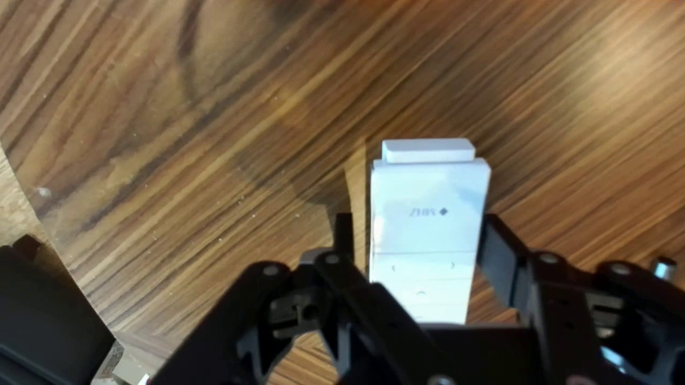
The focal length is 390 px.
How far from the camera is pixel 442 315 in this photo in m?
0.174

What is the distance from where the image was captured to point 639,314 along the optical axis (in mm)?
107

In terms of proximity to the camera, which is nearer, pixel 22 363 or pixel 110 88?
pixel 110 88

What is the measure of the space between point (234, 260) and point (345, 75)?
95 mm

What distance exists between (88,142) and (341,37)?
107mm

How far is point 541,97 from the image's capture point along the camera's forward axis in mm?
149

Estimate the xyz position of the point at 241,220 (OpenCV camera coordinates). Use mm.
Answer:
(-45, 11, 169)

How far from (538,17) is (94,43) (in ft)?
0.513

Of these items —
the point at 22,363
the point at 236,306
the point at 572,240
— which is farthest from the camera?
the point at 22,363

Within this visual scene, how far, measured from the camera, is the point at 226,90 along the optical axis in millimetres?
146

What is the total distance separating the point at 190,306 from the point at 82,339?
4.148 ft

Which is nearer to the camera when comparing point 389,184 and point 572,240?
point 389,184

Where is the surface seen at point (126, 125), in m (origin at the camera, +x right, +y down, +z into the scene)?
(-0.085, -0.027, 0.152)

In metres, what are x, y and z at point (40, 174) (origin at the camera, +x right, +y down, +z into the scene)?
(-0.124, -0.009, 0.160)

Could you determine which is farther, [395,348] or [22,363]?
[22,363]

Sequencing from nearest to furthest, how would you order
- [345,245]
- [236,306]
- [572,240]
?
[236,306]
[345,245]
[572,240]

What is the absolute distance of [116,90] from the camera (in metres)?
0.146

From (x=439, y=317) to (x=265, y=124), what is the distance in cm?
11.2

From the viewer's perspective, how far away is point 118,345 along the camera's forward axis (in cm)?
118.0

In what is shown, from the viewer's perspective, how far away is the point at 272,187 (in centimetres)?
16.3

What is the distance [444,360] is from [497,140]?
106 millimetres

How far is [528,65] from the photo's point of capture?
14.4cm

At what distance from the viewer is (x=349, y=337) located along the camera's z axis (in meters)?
0.100
